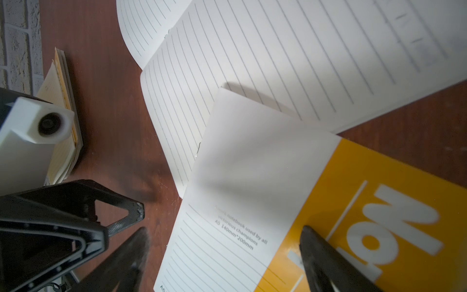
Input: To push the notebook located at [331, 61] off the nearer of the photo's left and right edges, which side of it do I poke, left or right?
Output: left
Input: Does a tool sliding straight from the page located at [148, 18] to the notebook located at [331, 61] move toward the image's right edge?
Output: yes
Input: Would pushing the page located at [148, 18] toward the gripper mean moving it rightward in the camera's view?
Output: yes
